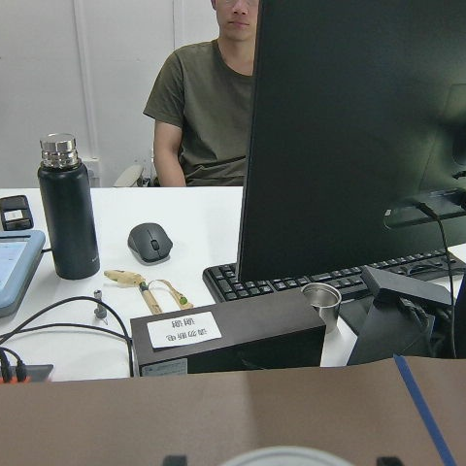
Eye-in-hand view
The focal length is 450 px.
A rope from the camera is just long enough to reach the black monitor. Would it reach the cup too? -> no
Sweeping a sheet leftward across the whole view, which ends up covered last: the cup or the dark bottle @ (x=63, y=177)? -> the dark bottle
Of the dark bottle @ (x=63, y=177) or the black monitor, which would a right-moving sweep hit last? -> the black monitor
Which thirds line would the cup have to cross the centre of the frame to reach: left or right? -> left
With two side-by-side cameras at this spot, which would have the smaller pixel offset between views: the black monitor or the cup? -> the cup
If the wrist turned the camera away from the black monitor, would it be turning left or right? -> left
